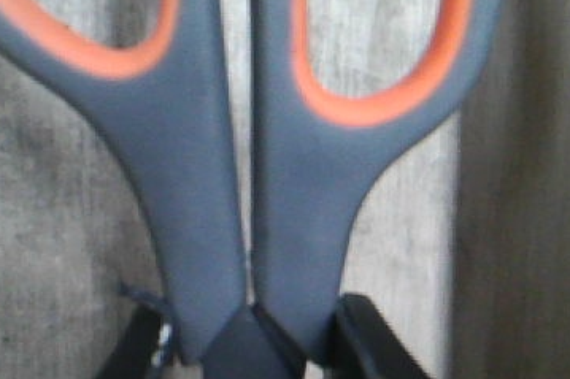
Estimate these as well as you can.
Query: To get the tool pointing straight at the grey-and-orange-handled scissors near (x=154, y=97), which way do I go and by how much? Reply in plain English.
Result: The lateral and vertical move bringing the gripper in line with the grey-and-orange-handled scissors near (x=154, y=97) is 0.012 m left and 0.041 m up.
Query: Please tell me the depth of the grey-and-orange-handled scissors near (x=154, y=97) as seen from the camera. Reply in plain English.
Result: Looking through the camera, the grey-and-orange-handled scissors near (x=154, y=97) is about 0.104 m away.
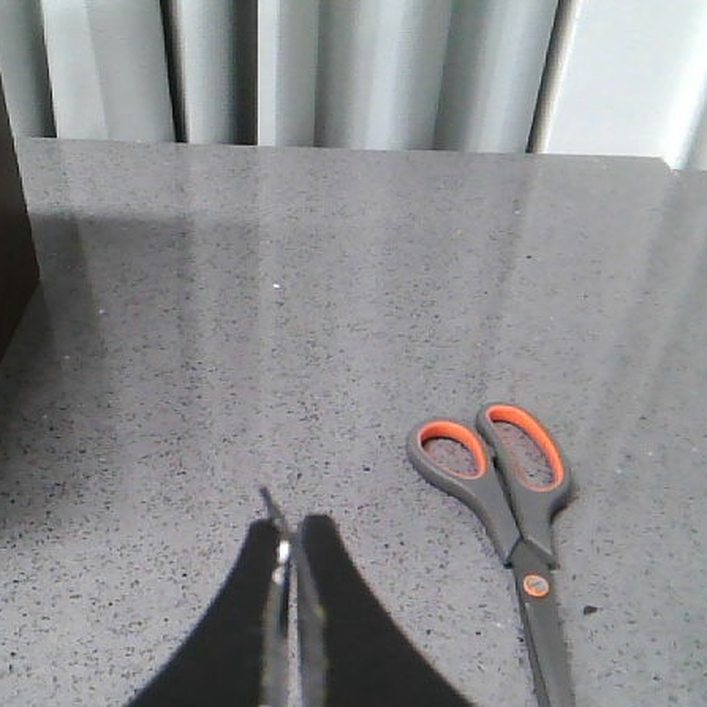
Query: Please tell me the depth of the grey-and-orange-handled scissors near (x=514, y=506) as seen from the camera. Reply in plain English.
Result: Looking through the camera, the grey-and-orange-handled scissors near (x=514, y=506) is about 0.369 m away.
